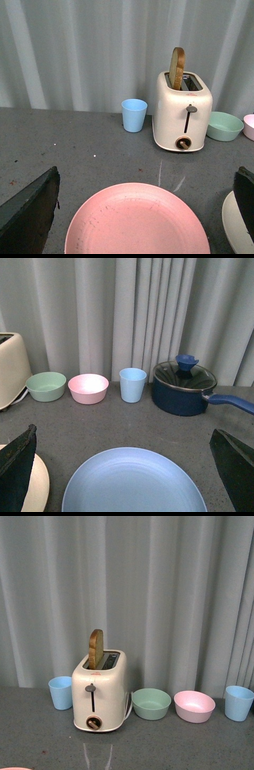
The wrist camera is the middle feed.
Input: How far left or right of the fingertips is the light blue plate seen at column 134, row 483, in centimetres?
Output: In the left-right direction, the light blue plate seen at column 134, row 483 is displaced from the claw by 4.5 cm right.
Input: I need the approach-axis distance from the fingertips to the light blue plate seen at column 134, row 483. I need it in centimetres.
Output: Measured along the approach axis, the fingertips are short of the light blue plate seen at column 134, row 483 by 16.7 cm.
